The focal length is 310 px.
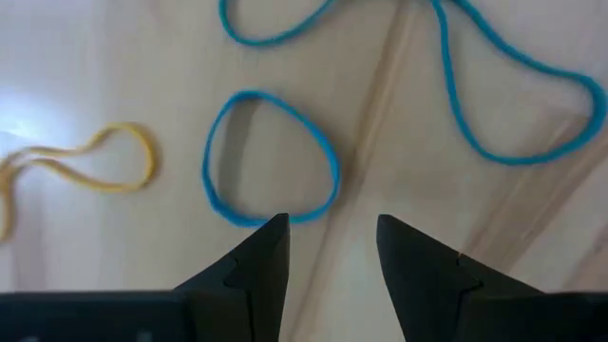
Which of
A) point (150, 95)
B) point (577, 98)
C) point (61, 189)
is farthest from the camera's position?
point (61, 189)

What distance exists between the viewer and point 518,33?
10.0 cm

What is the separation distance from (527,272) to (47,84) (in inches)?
8.70

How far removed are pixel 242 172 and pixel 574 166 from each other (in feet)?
0.414

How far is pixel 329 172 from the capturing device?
4.96 inches

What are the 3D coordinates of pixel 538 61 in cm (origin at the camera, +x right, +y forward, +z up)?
(7.7, 10.1, 3.8)

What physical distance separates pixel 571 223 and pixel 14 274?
0.917 ft

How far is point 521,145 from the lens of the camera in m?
0.111

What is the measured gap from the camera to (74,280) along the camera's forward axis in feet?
0.558

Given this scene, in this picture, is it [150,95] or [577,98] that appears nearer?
[577,98]

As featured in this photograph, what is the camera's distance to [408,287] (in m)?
0.081

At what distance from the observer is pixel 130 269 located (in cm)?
16.1

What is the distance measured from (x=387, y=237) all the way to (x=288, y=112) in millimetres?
60

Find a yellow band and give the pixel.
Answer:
[86,166]

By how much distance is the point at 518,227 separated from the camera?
0.121m

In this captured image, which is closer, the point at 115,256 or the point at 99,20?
the point at 99,20

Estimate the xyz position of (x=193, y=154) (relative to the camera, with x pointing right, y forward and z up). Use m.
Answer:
(-0.049, 0.133, 0.008)

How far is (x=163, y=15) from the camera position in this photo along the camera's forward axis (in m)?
0.116
